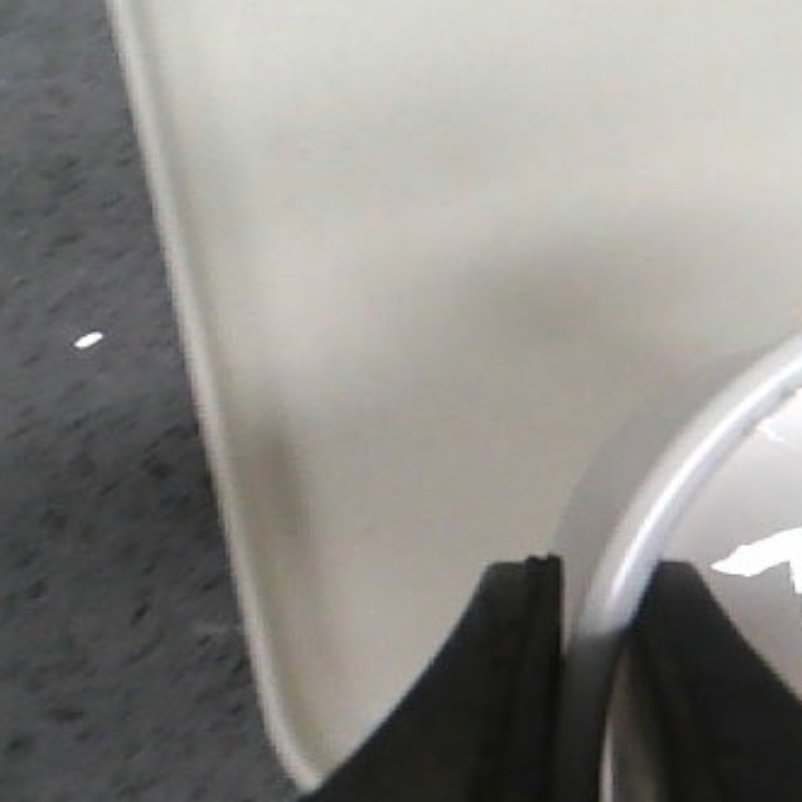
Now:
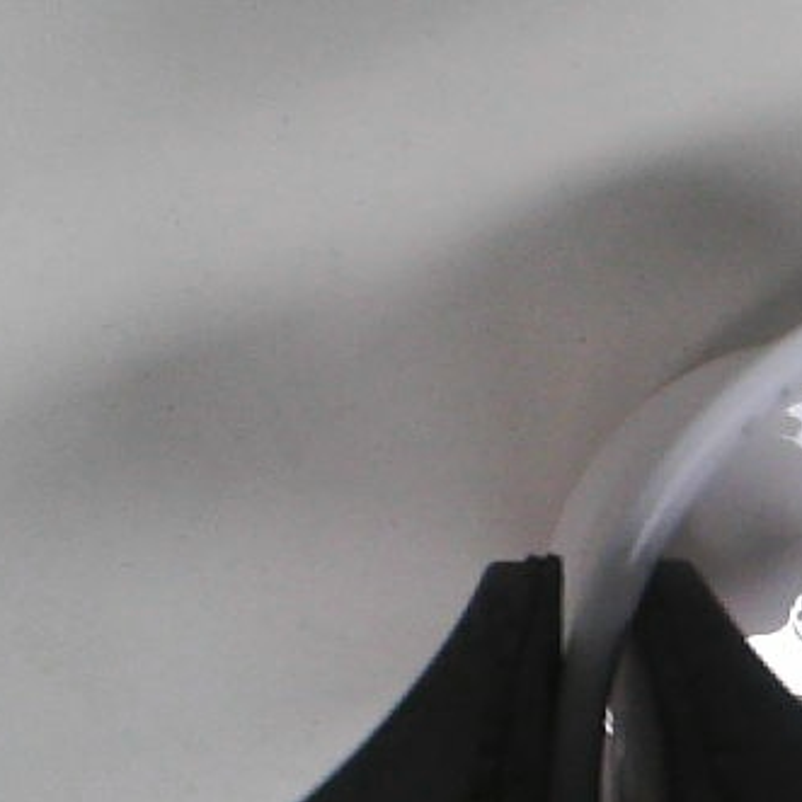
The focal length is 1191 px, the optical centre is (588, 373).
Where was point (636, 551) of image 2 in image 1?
moved
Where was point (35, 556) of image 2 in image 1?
[398, 265]
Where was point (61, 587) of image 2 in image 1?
[412, 287]
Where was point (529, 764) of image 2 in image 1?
on the gripper
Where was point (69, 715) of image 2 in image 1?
[408, 369]
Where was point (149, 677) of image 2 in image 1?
[460, 353]
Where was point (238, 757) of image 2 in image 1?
[511, 414]
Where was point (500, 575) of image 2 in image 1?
on the gripper
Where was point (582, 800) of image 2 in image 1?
on the gripper
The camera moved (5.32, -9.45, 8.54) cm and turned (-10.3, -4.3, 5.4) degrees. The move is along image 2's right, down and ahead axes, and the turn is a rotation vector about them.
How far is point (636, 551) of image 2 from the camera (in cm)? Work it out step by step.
Match in image 1: it moved, so can't triangulate
Estimated depth ≈ 10.2 cm
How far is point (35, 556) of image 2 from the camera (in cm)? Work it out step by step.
Match in image 1: (398, 265)
Lens distortion: small
With the camera's turn undone = (398, 265) rotated by (10.3, 4.3, -5.4) degrees = (465, 60)
Disparity in y = 60 - 556 = -496 px
Pixels from centre = 60 - 373 = -313 px
Depth = (focal length × move down - pixels from centre × move ahead) / disparity = (1191 × (-9.45) - (-313) × 8.54) / (-496) = (-11254.95 - (-2673.02)) / (-496) = -8581.93 / (-496) = 17.3 cm
